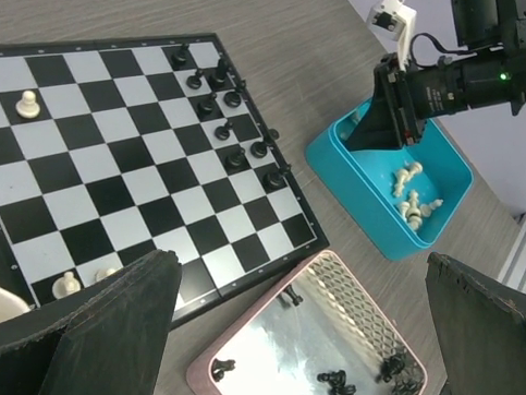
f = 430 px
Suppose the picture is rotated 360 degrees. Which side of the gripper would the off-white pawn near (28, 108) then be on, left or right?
Left
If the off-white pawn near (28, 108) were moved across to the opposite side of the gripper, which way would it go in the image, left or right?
Right
